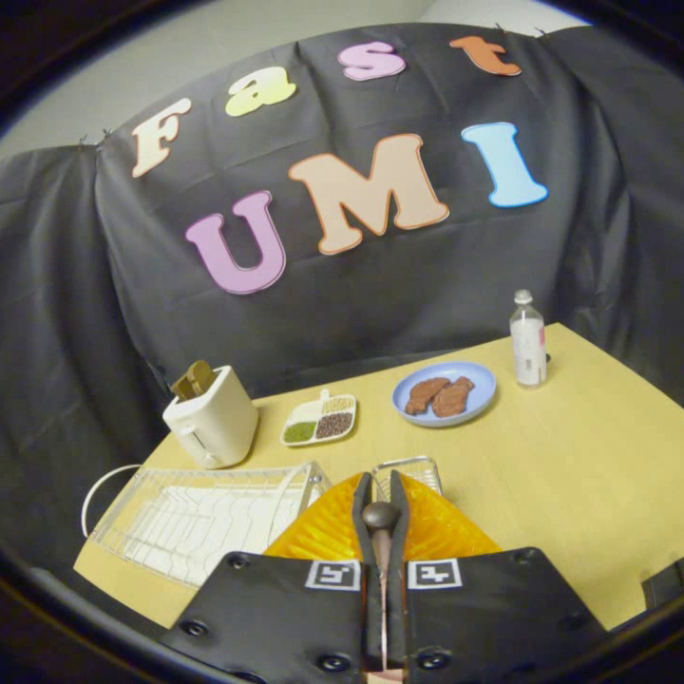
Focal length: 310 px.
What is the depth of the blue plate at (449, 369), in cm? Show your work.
Physical size: about 20.4 cm
Opposite edges: (395, 406), (495, 381)
Size in the image = sqrt((495 - 395)^2 + (406 - 381)^2) = 103 px
Distance = focal length * physical size / size in the image = 310 * 20.4 / 103 = 61.4 cm
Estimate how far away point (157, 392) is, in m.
0.931
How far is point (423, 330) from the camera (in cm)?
88.5
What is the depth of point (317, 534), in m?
0.088
